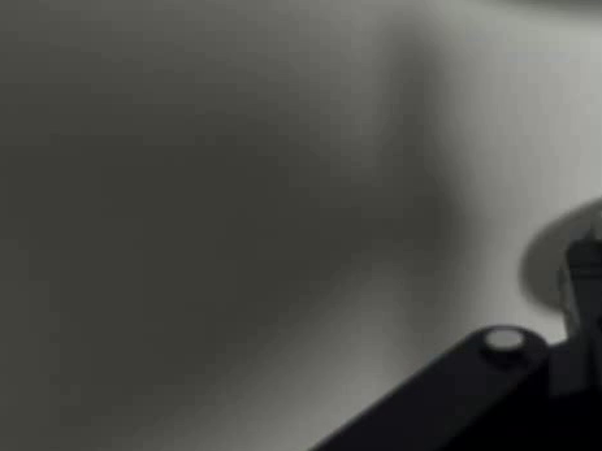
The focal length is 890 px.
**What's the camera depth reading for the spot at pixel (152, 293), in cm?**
28.0 centimetres

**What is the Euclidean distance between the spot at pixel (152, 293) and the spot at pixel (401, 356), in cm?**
7.6 centimetres

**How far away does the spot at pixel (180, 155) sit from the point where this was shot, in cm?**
26.3 centimetres

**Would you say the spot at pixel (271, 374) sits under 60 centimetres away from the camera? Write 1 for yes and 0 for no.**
1

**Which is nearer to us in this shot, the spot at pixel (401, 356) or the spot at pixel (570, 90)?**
The spot at pixel (570, 90)

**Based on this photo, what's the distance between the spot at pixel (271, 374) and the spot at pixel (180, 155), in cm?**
7.4 centimetres

